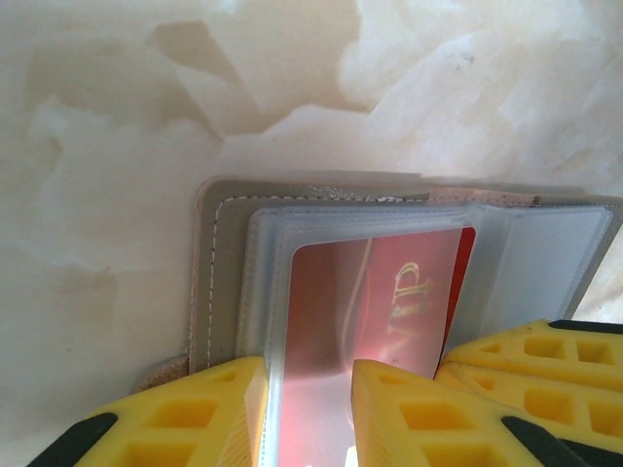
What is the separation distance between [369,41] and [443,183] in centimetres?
4.4

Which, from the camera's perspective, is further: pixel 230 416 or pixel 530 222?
pixel 530 222

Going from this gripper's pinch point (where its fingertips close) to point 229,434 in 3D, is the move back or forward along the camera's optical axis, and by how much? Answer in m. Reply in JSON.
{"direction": "back", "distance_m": 0.035}

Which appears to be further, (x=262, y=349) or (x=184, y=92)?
(x=262, y=349)

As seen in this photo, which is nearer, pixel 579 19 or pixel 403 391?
pixel 403 391

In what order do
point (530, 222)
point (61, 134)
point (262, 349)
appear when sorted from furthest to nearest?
1. point (530, 222)
2. point (262, 349)
3. point (61, 134)

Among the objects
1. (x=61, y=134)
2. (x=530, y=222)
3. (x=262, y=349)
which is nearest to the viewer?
(x=61, y=134)

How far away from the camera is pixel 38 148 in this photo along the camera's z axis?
60 mm

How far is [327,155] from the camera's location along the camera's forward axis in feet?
0.279

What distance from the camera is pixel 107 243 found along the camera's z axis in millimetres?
71

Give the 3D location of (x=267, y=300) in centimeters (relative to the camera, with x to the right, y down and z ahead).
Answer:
(-0.8, 1.4, 8.4)

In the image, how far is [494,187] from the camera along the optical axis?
116mm

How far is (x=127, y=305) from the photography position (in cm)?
7.7

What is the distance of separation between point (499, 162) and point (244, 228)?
80mm

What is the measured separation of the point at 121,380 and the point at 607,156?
6.81 inches

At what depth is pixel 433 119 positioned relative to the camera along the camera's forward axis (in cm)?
9.5

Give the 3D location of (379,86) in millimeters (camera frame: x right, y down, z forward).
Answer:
(16, -33, 85)

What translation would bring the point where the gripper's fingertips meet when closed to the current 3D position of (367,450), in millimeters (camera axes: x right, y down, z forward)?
(11, 8, -19)

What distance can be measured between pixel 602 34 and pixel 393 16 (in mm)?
78

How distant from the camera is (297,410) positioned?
0.327 ft

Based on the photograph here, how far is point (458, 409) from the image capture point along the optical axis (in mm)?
67

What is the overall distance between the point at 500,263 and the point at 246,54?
0.314 feet

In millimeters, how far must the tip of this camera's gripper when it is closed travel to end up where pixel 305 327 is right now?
13

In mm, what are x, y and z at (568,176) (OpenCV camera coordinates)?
(92, -21, 132)

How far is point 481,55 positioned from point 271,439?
4.39 inches

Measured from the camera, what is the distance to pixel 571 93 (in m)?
0.116

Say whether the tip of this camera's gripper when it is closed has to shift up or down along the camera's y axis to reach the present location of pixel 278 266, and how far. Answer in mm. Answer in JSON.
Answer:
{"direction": "up", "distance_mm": 28}
